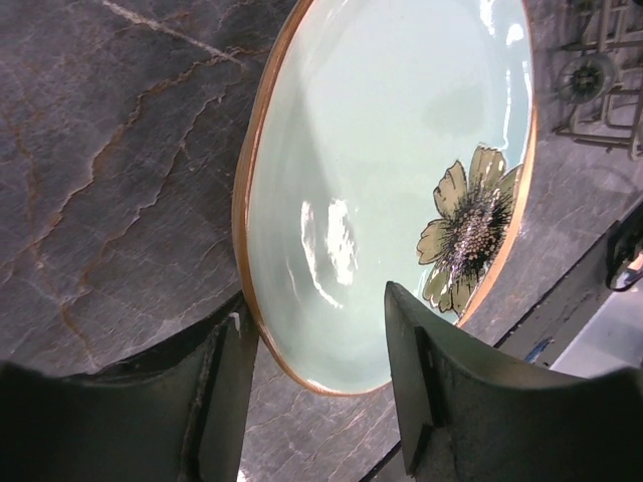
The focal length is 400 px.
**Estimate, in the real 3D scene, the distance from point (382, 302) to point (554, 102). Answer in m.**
roughly 0.217 m

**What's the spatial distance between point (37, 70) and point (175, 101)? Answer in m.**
roughly 0.041 m

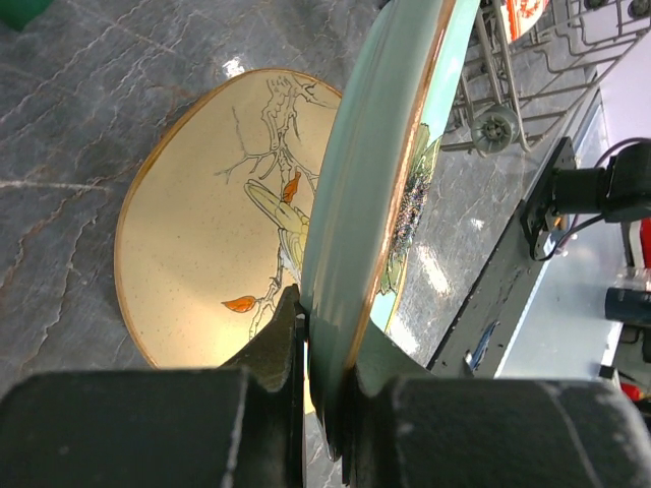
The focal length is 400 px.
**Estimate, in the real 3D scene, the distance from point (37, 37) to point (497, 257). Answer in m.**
roughly 0.453 m

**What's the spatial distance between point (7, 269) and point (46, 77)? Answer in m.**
roughly 0.084 m

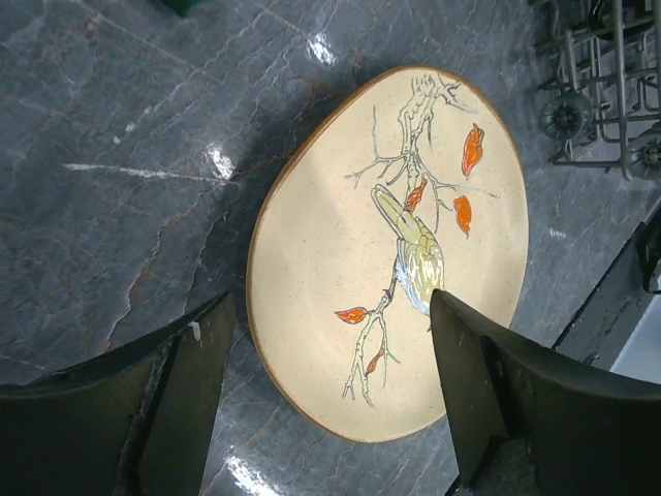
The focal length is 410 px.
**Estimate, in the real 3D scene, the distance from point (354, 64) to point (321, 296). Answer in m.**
roughly 0.120 m

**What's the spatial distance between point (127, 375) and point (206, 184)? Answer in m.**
roughly 0.114 m

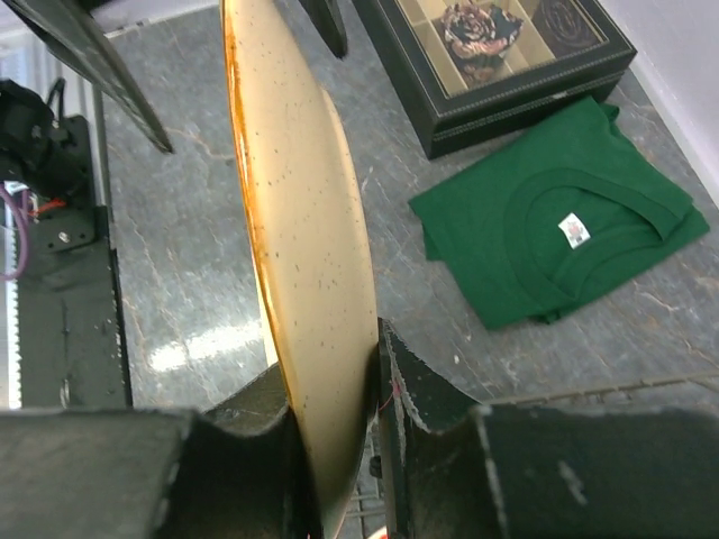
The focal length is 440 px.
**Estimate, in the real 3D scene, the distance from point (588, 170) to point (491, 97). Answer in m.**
roughly 0.143 m

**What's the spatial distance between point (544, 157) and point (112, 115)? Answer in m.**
roughly 0.574 m

